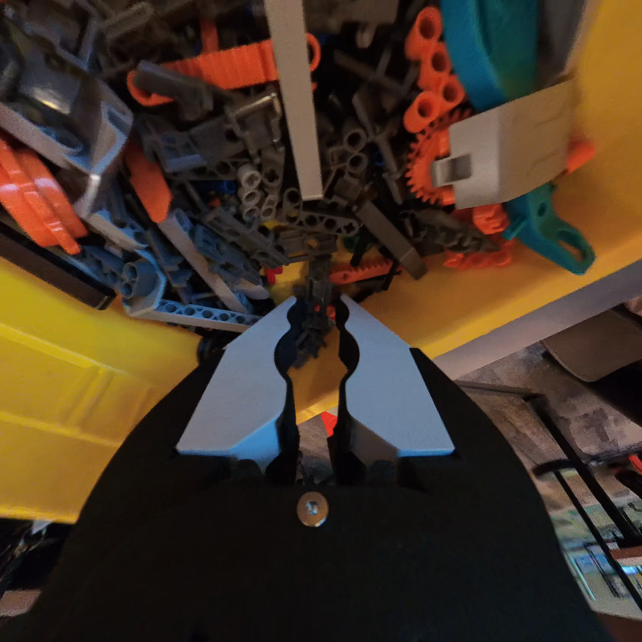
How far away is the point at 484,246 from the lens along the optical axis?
104 mm

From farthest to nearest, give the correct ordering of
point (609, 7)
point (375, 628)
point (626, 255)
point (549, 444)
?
point (549, 444) → point (626, 255) → point (609, 7) → point (375, 628)

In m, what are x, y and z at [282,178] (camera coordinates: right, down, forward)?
(-0.014, -0.052, 0.098)

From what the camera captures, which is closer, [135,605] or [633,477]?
[135,605]

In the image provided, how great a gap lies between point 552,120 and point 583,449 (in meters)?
3.197

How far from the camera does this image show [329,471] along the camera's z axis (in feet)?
7.171

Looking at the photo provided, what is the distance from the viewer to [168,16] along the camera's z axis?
6.7cm

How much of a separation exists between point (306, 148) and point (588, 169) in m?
0.099

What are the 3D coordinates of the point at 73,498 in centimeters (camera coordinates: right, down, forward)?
(-8.7, 6.2, 9.4)

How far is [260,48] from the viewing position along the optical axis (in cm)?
7.3

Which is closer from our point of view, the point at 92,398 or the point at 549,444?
the point at 92,398

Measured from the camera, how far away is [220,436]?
0.219 feet

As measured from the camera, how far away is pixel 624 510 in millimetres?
2691

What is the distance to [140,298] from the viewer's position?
117 mm

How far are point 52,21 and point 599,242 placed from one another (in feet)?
0.574

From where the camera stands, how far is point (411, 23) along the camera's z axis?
72 mm

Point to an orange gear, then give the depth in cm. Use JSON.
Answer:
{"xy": [427, 166], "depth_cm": 9.1}

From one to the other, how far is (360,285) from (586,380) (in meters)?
0.500

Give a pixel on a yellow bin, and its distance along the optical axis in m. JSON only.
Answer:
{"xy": [52, 382], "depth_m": 0.102}
